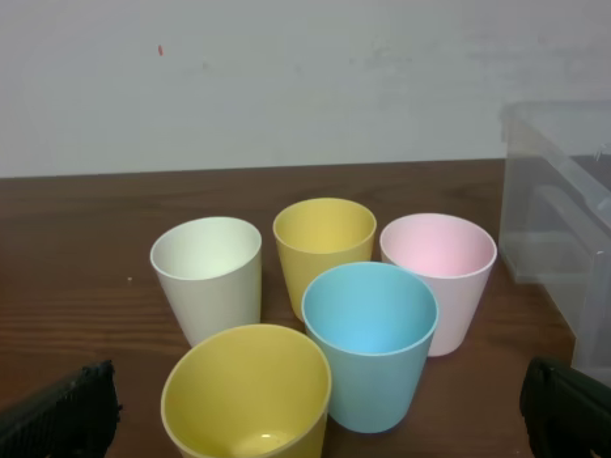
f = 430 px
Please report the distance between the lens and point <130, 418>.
0.273 m
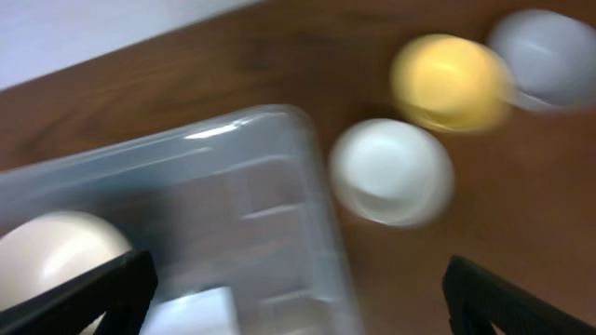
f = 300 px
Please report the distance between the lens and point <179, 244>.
0.383 m
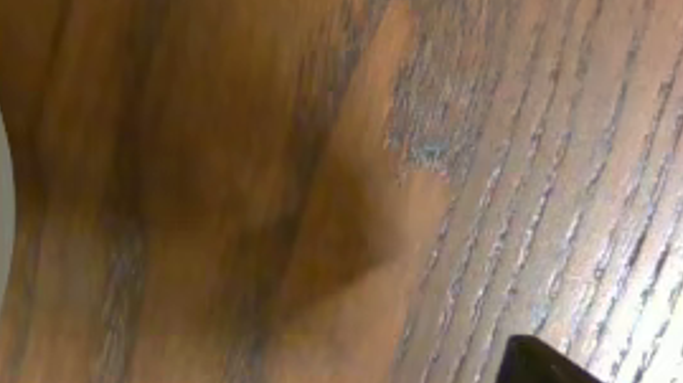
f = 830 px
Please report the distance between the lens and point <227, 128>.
0.119 m
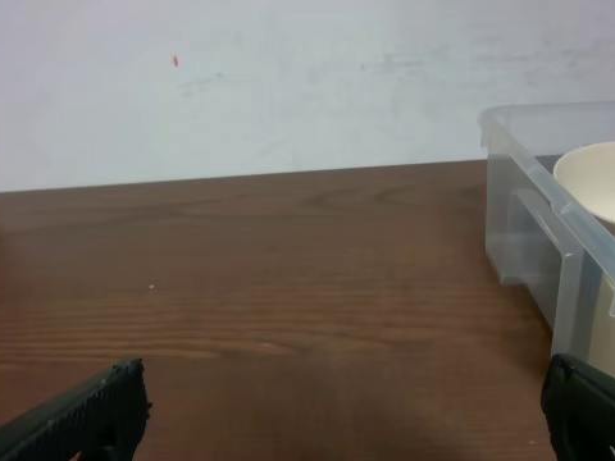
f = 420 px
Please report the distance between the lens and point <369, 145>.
0.590 m
